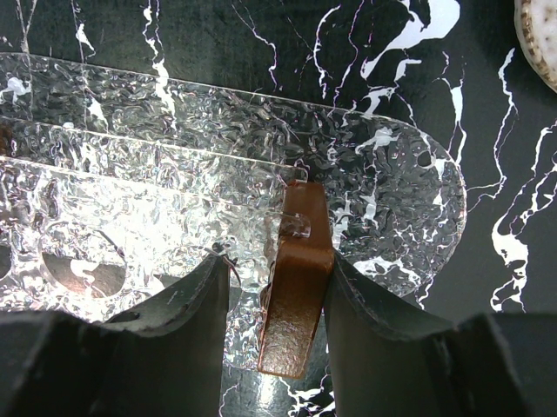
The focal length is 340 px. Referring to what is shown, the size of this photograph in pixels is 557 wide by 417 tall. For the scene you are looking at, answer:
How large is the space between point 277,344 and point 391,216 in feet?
0.338

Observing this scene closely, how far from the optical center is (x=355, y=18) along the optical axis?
0.505 ft

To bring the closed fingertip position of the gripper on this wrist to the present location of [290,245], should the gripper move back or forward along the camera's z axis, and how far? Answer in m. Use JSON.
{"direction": "back", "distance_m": 0.035}

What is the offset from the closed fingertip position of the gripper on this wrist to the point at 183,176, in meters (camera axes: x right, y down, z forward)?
(-0.052, -0.039, 0.037)

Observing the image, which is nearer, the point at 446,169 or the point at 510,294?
the point at 446,169

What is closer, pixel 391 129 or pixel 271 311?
pixel 271 311

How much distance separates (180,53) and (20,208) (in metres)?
0.098

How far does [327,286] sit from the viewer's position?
0.377ft

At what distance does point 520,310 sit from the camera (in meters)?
0.214

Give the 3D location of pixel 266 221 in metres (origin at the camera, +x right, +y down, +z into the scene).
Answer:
(-0.005, 0.003, 0.118)

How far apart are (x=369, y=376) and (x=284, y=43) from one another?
0.477 feet

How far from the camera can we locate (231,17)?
0.515 ft

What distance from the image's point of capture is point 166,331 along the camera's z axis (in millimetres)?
65

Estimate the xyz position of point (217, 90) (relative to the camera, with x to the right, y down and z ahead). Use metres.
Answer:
(-0.032, -0.061, 0.170)

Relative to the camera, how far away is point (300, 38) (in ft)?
0.521

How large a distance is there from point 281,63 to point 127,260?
11.3 cm

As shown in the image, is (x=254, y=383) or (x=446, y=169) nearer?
(x=446, y=169)

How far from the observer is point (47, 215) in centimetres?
12.3

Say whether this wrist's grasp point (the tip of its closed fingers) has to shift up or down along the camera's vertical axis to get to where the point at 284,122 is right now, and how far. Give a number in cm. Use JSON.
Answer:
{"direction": "up", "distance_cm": 6.5}

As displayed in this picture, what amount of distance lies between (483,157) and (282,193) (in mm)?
107

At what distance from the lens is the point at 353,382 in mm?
88

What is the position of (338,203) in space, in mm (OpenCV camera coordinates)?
(31, -5, 190)

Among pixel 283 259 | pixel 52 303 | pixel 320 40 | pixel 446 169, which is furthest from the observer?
pixel 446 169

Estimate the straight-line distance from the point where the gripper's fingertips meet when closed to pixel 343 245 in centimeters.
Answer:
6.4

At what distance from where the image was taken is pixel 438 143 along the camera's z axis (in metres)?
0.174

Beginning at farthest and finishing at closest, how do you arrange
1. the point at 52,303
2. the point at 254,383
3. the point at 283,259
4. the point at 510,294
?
the point at 254,383 → the point at 510,294 → the point at 52,303 → the point at 283,259

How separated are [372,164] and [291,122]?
4.8 cm
